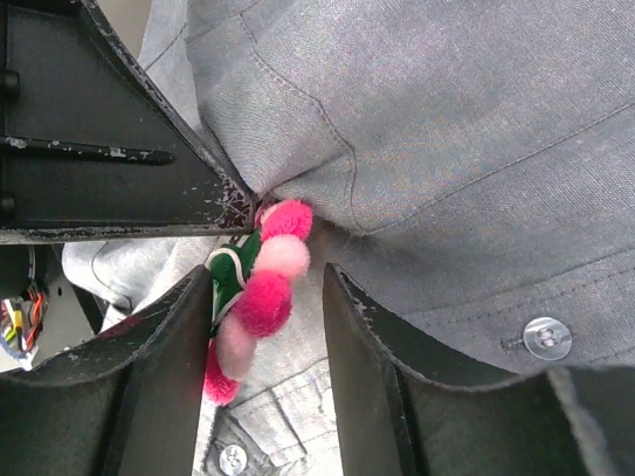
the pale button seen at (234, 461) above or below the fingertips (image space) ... Below.
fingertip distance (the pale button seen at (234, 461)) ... 4in.
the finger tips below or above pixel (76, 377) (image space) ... Above.
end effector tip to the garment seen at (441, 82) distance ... 3in.
